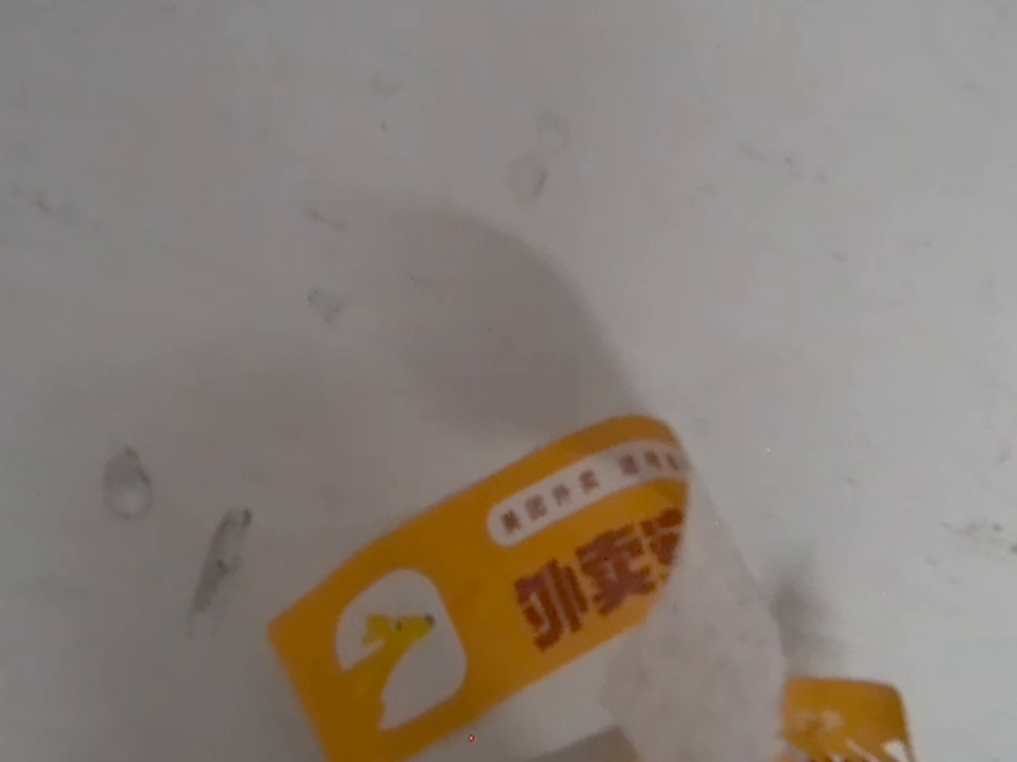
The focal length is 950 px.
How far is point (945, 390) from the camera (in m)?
0.100
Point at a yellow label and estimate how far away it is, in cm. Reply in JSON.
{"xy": [520, 573], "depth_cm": 9.2}
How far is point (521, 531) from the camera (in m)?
0.092
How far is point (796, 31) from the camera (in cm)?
9.1
